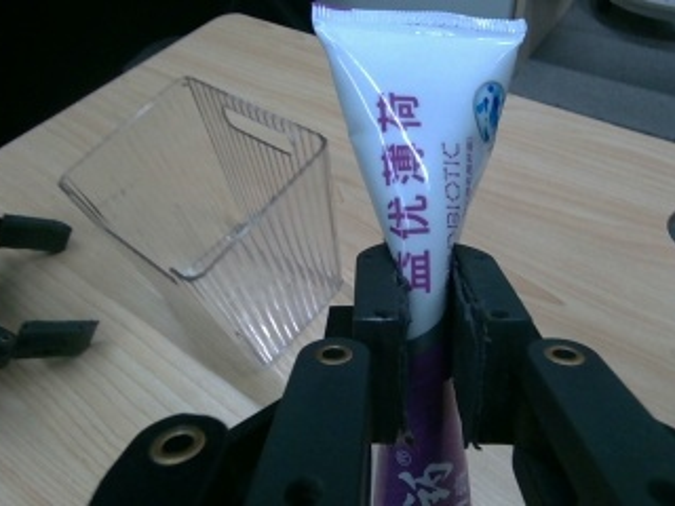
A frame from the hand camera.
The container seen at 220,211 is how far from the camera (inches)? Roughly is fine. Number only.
13
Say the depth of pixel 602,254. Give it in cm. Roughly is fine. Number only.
29
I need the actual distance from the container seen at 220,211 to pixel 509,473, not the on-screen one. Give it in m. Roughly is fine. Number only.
0.24
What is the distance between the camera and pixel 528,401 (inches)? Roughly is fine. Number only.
3
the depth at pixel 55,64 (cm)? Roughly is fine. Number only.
136
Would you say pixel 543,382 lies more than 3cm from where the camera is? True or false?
True
